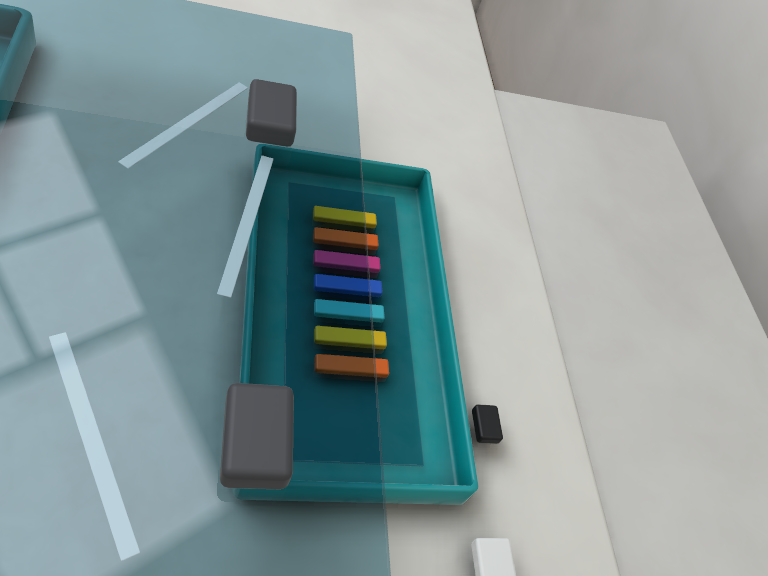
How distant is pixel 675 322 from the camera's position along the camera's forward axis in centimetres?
105.0

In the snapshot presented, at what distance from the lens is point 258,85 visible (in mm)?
868

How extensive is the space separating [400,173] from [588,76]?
3.810ft

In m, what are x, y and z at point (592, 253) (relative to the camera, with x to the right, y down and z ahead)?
(0.333, -0.055, 1.094)

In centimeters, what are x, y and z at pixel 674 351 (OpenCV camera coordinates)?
(42.9, 9.4, 101.3)

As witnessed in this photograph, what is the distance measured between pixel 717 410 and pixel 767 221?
0.486 meters

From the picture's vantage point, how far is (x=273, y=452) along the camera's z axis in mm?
586

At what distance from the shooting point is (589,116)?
52.30 inches

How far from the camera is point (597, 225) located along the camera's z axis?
113.9cm

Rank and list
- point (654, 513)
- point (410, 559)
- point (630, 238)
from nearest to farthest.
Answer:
point (410, 559) < point (654, 513) < point (630, 238)

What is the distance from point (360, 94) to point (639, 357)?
62.1cm

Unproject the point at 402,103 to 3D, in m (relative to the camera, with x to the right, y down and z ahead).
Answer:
(0.032, -0.320, 1.187)

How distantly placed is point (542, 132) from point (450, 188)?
0.915 feet

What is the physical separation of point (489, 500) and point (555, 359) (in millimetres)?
238

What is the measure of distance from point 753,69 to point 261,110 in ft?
3.371

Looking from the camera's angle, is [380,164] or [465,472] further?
[380,164]

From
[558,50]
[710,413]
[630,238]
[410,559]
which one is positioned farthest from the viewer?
[558,50]

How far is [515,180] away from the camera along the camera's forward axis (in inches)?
45.04

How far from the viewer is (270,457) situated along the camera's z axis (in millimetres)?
583

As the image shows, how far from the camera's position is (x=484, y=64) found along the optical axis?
133.0 centimetres

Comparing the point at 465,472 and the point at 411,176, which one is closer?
the point at 465,472

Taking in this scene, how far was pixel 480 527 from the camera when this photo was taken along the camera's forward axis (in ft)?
2.507

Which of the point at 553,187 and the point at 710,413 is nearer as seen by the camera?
the point at 710,413
